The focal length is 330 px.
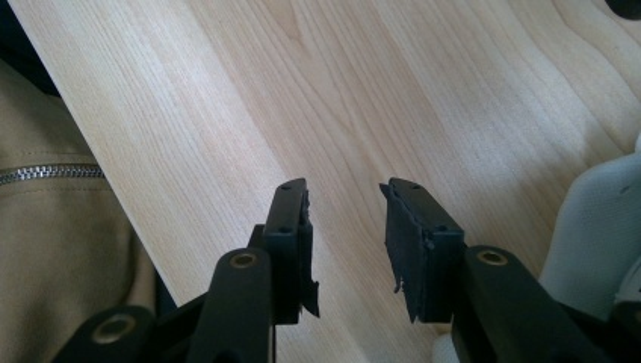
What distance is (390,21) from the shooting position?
6.07 inches

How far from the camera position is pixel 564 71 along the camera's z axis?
0.146m

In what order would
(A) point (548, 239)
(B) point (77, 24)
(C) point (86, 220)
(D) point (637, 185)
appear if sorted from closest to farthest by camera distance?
(D) point (637, 185), (A) point (548, 239), (B) point (77, 24), (C) point (86, 220)

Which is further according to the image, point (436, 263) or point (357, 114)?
point (357, 114)

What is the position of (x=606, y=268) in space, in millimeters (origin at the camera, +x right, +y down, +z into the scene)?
(112, 33, 126)

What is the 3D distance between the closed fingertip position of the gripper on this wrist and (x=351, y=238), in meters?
0.048

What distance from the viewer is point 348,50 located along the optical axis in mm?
156

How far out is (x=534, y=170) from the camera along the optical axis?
0.485 feet

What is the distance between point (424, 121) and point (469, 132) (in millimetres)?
21

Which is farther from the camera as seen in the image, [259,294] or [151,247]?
[151,247]

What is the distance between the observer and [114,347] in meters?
0.052

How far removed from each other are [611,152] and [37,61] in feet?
1.187

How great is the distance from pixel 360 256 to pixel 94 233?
0.523ft

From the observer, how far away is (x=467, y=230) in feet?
0.495

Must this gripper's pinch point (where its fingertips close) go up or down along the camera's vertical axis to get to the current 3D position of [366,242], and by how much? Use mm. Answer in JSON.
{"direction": "down", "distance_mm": 20}

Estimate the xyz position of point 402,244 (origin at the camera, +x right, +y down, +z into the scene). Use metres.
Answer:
(0.023, 0.017, 0.091)

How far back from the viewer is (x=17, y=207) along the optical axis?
18.1cm

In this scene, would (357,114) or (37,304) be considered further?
(37,304)

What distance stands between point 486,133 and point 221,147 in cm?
12.6

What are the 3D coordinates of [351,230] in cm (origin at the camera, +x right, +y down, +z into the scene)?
(1.5, 2.3, 15.6)

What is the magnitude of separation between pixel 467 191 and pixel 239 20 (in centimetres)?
13.7

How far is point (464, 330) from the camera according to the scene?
6.8cm

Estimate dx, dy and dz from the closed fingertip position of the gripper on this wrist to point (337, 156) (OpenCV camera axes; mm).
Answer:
(0, -21, 44)

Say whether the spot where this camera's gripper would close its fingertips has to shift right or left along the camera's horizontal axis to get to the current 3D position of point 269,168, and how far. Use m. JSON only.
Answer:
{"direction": "left", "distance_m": 0.033}

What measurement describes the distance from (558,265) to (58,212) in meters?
0.253

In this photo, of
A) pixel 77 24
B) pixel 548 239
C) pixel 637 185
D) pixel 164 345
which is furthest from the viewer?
pixel 77 24

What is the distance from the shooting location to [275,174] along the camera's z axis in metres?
0.160
